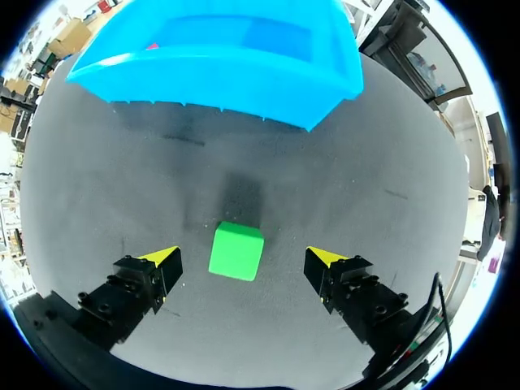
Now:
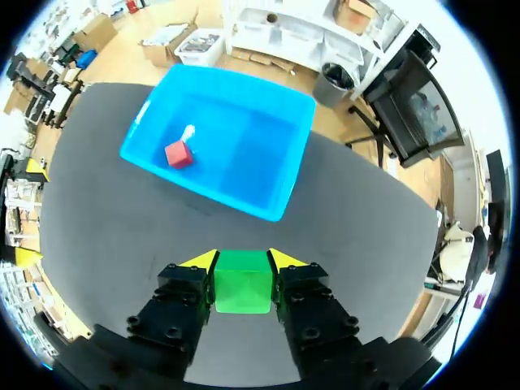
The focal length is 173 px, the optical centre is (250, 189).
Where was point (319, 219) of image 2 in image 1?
[378, 143]
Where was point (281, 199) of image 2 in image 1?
[349, 64]
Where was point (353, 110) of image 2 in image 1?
hidden
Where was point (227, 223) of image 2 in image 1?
[239, 157]
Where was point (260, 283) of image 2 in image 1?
moved
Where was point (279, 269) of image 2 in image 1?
on the gripper
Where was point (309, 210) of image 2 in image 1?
[364, 129]
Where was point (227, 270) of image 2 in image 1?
moved
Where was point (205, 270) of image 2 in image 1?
on the gripper
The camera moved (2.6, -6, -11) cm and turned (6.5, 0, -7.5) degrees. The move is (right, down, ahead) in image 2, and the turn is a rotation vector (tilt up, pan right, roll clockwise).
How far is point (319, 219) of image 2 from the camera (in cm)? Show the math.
In image 1: (378, 143)
Lens distortion: too large to triangulate
Estimated depth ≈ 24.6 cm
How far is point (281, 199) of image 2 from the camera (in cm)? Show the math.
In image 1: (349, 64)
Lens distortion: too large to triangulate
Estimated depth ≈ 17.5 cm
